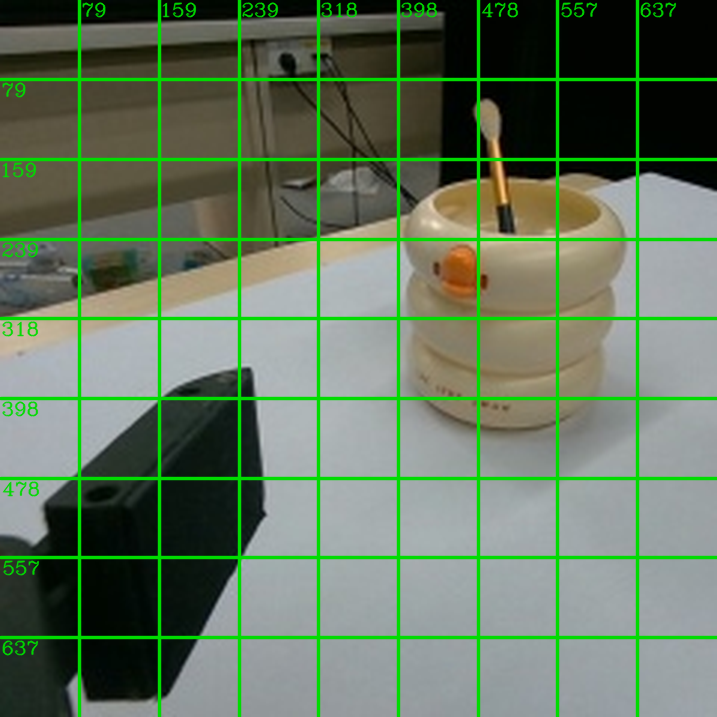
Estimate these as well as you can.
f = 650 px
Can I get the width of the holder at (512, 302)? 9.6 centimetres
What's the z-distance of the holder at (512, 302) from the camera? 27.4 centimetres
